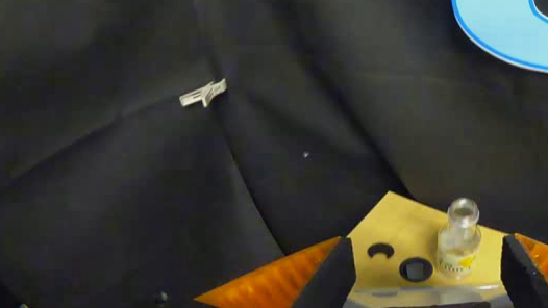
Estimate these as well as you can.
The depth of point x=199, y=287 exceeds that of point x=307, y=32 by 14.5 inches.
Of point x=359, y=133 and point x=202, y=85, the shallower in depth is point x=359, y=133.
From the viewpoint of this photo, point x=317, y=110 is 25.2 inches away.
A string stretched from point x=307, y=32 to point x=447, y=58 would measure 9.6 inches.
Along the depth axis, point x=246, y=106 lies beyond point x=447, y=58 by 13.3 inches.
Measured point to point, point x=317, y=110 and point x=359, y=133 are 3.8 inches apart.
The distance from point x=246, y=106 to point x=202, y=85 is 4.3 inches.
